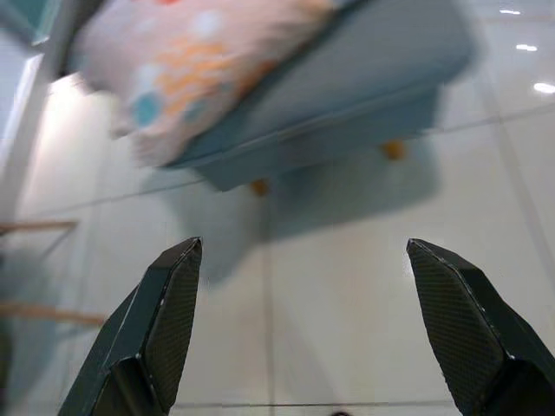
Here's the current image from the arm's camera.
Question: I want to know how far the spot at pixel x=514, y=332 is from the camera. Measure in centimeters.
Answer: Roughly 7.1 cm.

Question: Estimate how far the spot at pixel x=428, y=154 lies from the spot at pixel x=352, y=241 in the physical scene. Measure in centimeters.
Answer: 30.1 cm or so.

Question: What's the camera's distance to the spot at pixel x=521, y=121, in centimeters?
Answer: 87.4 cm.

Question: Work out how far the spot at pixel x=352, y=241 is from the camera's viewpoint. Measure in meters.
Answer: 0.863 m from the camera.

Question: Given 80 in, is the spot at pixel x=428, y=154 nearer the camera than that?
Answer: Yes

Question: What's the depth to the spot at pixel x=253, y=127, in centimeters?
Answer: I'd say 57.2 cm.

